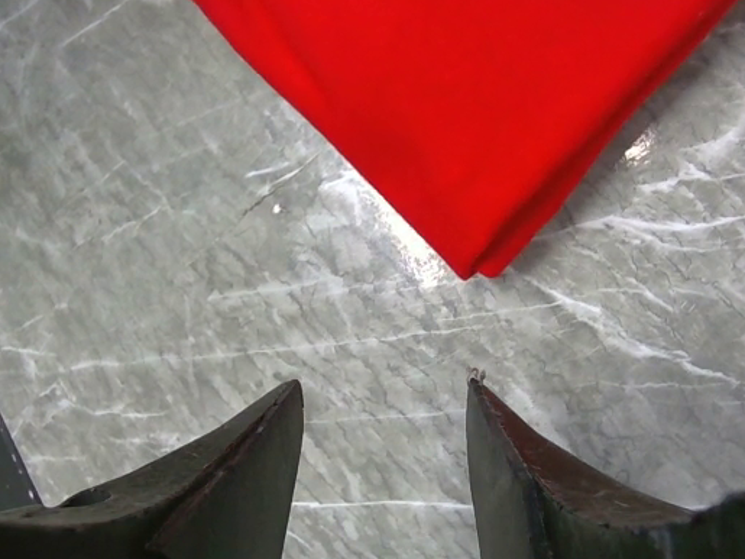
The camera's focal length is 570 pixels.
Gripper needs to go left or right to reach the red cloth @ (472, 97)?
Answer:
Right.
how much further does the gripper need to advance to be level with the red cloth
Answer:
98 millimetres.
